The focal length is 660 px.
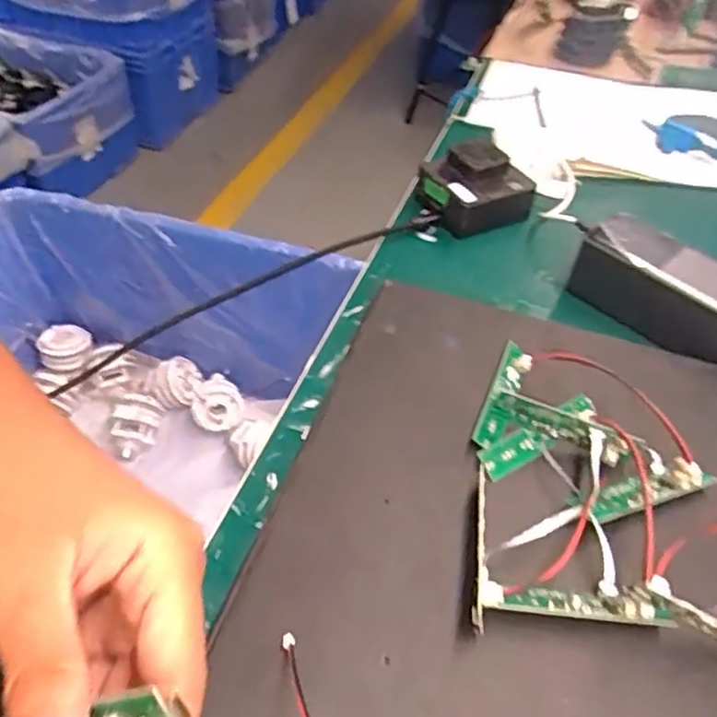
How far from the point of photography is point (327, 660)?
29.4 cm

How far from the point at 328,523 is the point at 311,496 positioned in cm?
1.7

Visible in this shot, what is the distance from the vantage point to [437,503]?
346mm

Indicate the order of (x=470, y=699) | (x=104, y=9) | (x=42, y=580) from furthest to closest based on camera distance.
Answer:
(x=104, y=9) → (x=470, y=699) → (x=42, y=580)

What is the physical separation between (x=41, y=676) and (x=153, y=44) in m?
1.838

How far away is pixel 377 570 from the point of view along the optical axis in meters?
0.323

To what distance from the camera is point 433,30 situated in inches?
70.66

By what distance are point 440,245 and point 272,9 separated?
6.135 feet

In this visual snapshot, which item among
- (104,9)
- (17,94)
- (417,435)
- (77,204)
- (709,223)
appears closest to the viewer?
(417,435)

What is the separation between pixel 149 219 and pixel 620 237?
22.82 inches

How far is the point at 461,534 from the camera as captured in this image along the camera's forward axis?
334 mm

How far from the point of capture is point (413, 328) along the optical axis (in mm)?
437

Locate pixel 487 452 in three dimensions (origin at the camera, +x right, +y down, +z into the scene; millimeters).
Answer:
(71, 51, 364)

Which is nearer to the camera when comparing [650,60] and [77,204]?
[650,60]

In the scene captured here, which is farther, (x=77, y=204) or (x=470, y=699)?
(x=77, y=204)

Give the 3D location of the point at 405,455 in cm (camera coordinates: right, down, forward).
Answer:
(2.6, 5.4, 36.6)

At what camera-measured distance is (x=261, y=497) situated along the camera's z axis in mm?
368

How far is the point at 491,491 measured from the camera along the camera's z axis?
35.4 centimetres

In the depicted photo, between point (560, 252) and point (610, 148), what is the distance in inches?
8.54

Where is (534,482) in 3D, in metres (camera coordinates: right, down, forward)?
(0.095, 0.067, 0.358)

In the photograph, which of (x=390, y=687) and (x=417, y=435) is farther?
(x=417, y=435)

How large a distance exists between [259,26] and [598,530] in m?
2.181

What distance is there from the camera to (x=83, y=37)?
170.8 centimetres
